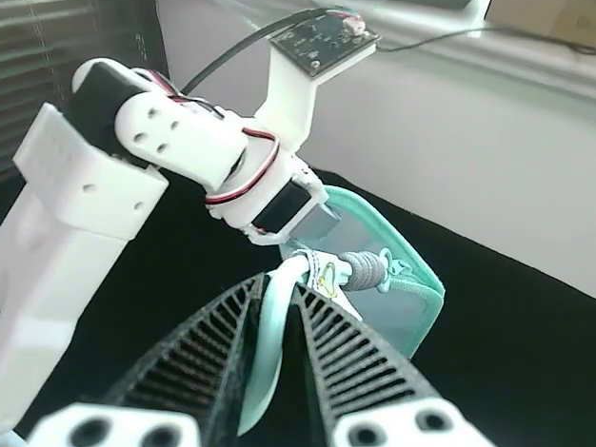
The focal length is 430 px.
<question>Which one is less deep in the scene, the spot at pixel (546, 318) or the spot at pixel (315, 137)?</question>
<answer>The spot at pixel (546, 318)</answer>
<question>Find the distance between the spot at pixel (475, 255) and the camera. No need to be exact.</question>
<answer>~58 centimeters</answer>
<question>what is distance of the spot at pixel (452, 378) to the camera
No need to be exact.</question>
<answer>~46 centimeters</answer>
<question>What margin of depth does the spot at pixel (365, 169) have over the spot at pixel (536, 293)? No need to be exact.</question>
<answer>~11 centimeters</answer>
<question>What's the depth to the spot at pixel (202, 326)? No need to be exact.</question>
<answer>~11 centimeters</answer>
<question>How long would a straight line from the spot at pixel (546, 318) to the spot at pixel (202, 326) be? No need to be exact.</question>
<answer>~52 centimeters</answer>
